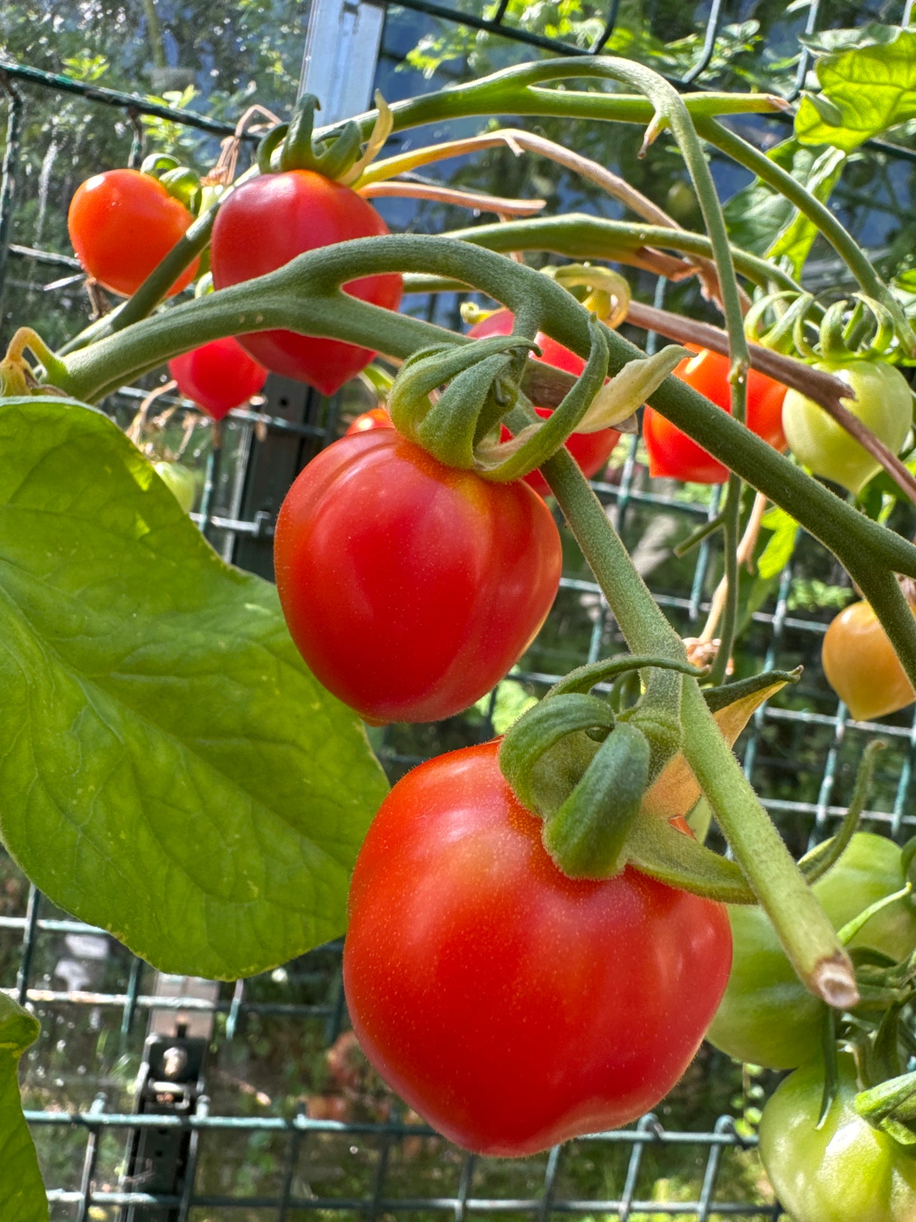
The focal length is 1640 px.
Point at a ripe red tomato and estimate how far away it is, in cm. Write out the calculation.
Position in the image: (519, 969)
Opposite edges: (366, 841), (662, 1094)
Size in the image = sqrt((662 - 366)^2 + (1094 - 841)^2) = 389 px
Real size ≈ 4.5 cm
Distance = focal length * real size / size in the image = 1640 * 4.5 / 389 = 19.0 cm
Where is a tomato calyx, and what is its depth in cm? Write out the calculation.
Position in the image: (499, 391)
Opposite edges: (392, 416), (664, 379)
Size in the image = sqrt((664 - 392)^2 + (416 - 379)^2) = 275 px
Real size ≈ 3.5 cm
Distance = focal length * real size / size in the image = 1640 * 3.5 / 275 = 20.9 cm
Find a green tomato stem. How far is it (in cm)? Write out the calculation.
Position in the image: (766, 858)
Opposite edges: (685, 680), (844, 1007)
Size in the image = sqrt((844 - 685)^2 + (1007 - 680)^2) = 364 px
Real size ≈ 3.7 cm
Distance = focal length * real size / size in the image = 1640 * 3.7 / 364 = 16.7 cm
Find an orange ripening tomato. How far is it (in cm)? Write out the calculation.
Position in the image: (716, 390)
Opposite edges: (649, 466), (771, 378)
Size in the image = sqrt((771 - 649)^2 + (466 - 378)^2) = 150 px
Real size ≈ 3.3 cm
Distance = focal length * real size / size in the image = 1640 * 3.3 / 150 = 36.1 cm
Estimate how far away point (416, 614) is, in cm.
21.3
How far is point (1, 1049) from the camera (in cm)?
23.6
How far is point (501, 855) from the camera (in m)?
0.187
